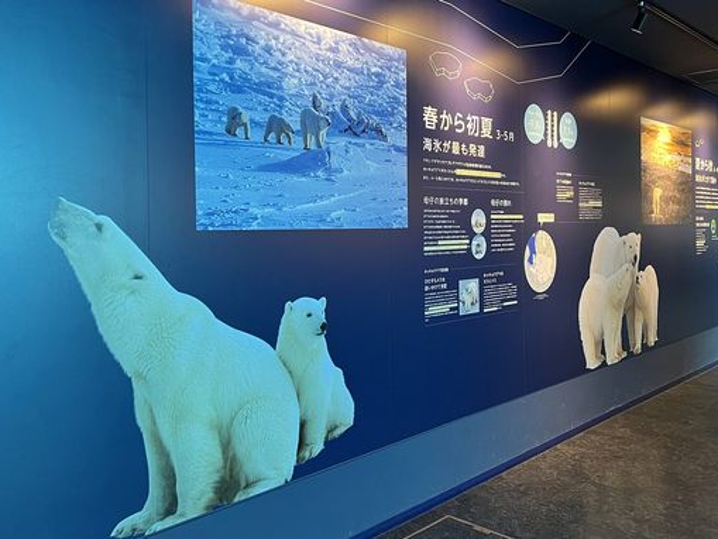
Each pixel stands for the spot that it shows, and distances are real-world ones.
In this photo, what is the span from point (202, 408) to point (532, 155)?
2.84 meters

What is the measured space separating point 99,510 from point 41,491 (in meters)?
0.22

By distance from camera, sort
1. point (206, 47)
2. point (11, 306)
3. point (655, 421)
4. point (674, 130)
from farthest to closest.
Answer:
point (674, 130) → point (655, 421) → point (206, 47) → point (11, 306)

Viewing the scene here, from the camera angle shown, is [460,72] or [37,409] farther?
[460,72]

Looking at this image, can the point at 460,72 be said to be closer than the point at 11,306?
No

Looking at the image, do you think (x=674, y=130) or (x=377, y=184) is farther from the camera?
(x=674, y=130)

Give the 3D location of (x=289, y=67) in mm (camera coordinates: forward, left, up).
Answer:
(2846, 305, 894)

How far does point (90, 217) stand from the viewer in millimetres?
2228

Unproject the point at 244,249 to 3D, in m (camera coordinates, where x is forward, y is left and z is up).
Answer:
(2.68, 0.47, 0.08)

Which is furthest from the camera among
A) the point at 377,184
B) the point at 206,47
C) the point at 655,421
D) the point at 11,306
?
the point at 655,421

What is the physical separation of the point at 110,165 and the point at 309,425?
143cm

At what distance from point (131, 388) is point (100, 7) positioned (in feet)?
4.39

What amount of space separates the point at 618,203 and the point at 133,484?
4.34 m

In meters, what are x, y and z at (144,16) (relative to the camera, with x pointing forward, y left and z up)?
(2.36, 0.78, 0.92)

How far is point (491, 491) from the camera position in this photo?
376 cm

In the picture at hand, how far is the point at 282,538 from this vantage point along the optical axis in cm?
283

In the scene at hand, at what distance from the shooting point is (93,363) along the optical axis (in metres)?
2.24

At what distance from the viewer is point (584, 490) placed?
148 inches

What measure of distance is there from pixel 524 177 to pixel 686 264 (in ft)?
9.96

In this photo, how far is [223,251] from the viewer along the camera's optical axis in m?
2.62

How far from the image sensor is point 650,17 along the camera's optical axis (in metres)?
4.37

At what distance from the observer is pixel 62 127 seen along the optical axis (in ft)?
7.09

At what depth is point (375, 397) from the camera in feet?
10.6
